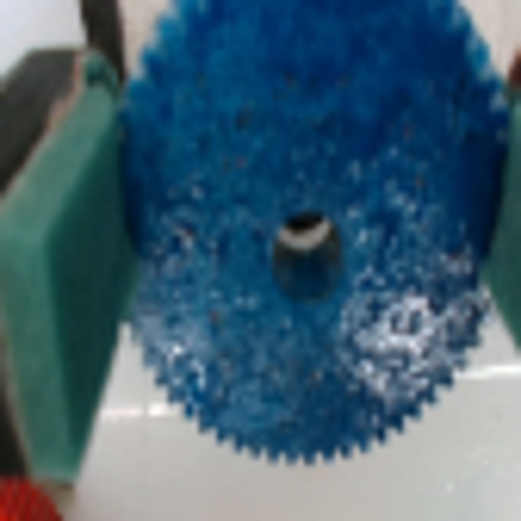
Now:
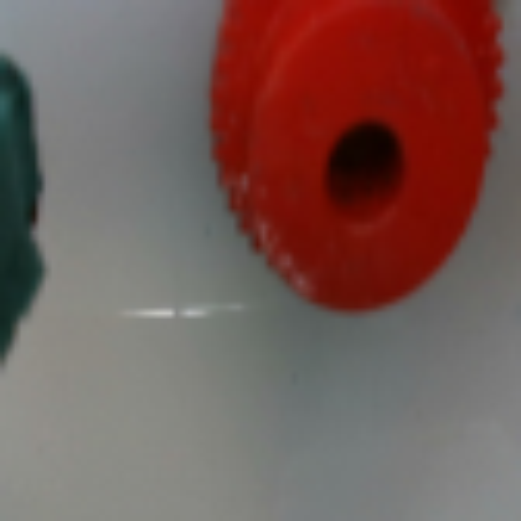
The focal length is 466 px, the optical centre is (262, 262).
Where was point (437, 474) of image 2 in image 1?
out of view
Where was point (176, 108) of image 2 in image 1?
out of view
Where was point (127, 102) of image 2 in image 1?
out of view
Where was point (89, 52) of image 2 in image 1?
out of view
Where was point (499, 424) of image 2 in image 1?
out of view
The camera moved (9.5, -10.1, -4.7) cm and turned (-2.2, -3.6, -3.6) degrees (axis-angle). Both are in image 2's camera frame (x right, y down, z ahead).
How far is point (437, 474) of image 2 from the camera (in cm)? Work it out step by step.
Match in image 1: out of view, so can't triangulate
Depth ≈ 44.6 cm
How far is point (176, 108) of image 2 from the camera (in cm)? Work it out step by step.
Match in image 1: out of view, so can't triangulate
Depth ≈ 33.9 cm
